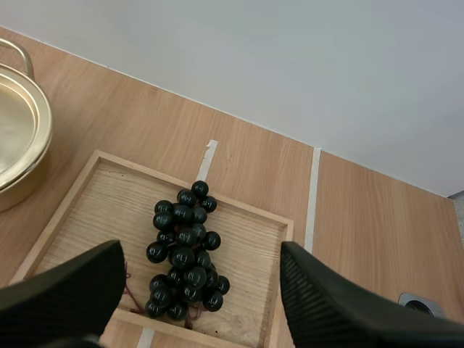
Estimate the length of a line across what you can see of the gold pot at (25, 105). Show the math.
True size ≈ 15.6 cm
Edge pixels: (26, 51), (26, 197)
Size in pixels = 197 - 51 = 146 px
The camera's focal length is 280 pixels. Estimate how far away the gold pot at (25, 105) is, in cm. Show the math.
Distance = focal length · true size / size in pixels = 280 · 15.6 / 146 = 29.9 cm
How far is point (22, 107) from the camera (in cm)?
28.6
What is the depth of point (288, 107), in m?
0.41
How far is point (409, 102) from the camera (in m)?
0.35
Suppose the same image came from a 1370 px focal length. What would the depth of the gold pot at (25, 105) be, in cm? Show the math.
Distance = focal length · true size / size in pixels = 1370 · 15.6 / 146 = 146.4 cm
